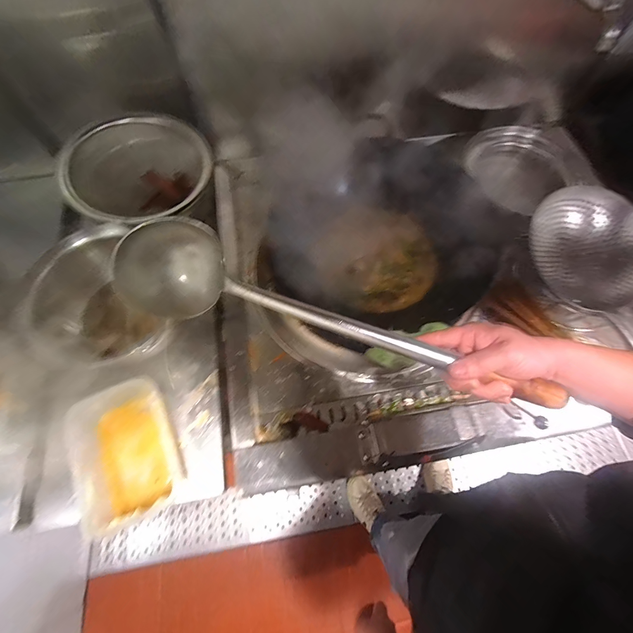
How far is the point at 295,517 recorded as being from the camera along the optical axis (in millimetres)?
1223

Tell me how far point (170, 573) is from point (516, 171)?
1.772 m

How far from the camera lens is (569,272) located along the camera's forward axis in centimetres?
74.2

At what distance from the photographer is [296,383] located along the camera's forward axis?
663 mm

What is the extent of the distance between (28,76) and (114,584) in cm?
159.7

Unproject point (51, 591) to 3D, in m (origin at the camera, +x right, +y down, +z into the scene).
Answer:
(-0.861, 0.894, 1.032)

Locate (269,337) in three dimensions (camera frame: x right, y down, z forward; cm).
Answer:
(-10.2, 4.5, 69.1)

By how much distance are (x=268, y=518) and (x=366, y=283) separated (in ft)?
3.450

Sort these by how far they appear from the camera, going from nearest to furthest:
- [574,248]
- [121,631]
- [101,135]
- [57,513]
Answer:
[57,513], [101,135], [574,248], [121,631]

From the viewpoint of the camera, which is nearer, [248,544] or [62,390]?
[62,390]

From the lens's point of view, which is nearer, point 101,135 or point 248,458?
point 248,458

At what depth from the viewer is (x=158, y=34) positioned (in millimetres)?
632

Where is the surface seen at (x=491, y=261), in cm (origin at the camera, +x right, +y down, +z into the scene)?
(31.3, -9.8, 56.8)

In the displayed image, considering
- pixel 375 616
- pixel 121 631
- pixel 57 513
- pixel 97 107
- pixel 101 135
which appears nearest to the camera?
pixel 375 616

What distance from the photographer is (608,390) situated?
0.321 m

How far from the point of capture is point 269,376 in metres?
0.662

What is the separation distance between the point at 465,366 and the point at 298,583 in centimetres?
123.6

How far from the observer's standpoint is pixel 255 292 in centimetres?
38.0

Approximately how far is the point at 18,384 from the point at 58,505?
229 millimetres

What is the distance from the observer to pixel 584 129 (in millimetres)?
889

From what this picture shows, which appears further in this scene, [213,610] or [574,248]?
[213,610]

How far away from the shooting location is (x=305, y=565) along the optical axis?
1151 millimetres

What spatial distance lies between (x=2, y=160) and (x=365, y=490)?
1.567 meters
